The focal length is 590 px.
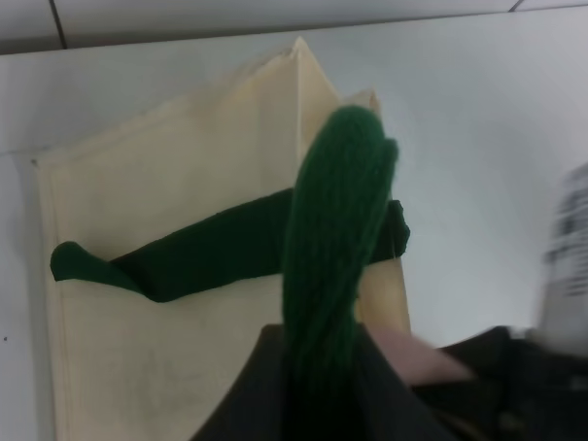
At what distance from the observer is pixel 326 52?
490mm

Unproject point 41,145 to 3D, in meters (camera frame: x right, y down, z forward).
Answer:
(-0.182, -0.054, 0.430)

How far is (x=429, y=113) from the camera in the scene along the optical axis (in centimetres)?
50.2

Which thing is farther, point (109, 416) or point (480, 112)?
point (480, 112)

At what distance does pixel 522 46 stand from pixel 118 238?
0.388 metres

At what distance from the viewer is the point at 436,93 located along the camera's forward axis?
1.663 feet

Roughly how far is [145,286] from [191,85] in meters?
0.168

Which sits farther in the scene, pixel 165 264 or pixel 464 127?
pixel 464 127

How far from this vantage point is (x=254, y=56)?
476mm

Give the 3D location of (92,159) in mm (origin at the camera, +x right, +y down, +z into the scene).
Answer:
(-143, -43, 424)

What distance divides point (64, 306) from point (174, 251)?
0.336ft

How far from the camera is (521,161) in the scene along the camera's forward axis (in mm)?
515

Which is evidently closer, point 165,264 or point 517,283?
point 165,264

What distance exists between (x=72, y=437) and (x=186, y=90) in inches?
10.31

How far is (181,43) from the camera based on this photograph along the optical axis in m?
0.465

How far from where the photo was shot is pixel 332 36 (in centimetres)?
49.4

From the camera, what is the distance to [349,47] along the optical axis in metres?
0.495

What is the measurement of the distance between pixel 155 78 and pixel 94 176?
9.2 cm

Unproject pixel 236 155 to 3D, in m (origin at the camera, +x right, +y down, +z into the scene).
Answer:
(-0.039, -0.044, 0.398)

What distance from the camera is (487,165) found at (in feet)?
1.664

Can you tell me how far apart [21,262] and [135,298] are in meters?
0.085
